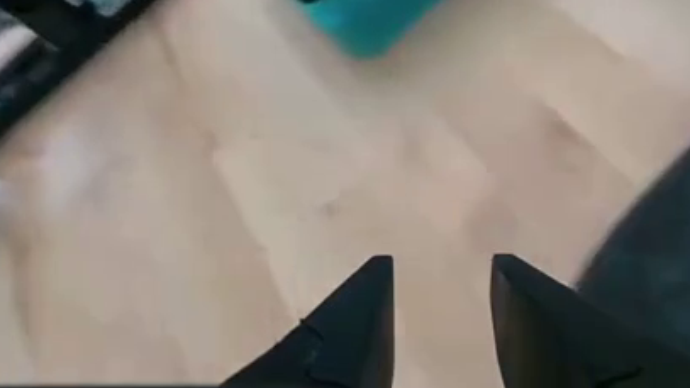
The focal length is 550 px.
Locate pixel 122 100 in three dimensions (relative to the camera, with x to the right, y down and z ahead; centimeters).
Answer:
(-19.3, -8.2, 49.1)

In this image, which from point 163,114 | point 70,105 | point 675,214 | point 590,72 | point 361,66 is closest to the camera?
point 675,214

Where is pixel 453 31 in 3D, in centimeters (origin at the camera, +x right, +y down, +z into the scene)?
(7.1, -10.6, 35.0)

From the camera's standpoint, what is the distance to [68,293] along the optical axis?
41.9 centimetres

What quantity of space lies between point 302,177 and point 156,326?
136 mm

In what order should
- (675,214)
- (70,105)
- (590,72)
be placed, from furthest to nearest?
(70,105)
(590,72)
(675,214)

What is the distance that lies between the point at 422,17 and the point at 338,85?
0.074 metres

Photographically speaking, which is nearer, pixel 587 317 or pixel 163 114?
pixel 587 317

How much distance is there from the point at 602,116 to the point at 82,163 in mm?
411

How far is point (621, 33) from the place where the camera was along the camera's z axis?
0.964 ft

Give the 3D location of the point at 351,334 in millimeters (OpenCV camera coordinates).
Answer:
(1, 18, 71)

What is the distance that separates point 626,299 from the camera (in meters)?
0.214

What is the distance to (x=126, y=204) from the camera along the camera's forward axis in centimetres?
43.1

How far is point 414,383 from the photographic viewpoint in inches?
10.73

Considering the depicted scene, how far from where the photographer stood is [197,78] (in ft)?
1.489

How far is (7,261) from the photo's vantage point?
471 mm

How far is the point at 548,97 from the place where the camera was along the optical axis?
0.299m

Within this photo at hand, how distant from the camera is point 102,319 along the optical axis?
39.2 cm

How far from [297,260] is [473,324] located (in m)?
0.116

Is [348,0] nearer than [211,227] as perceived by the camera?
Yes

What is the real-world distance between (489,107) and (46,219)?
37.2 cm

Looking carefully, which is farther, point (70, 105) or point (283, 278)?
point (70, 105)

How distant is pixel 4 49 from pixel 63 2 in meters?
0.136
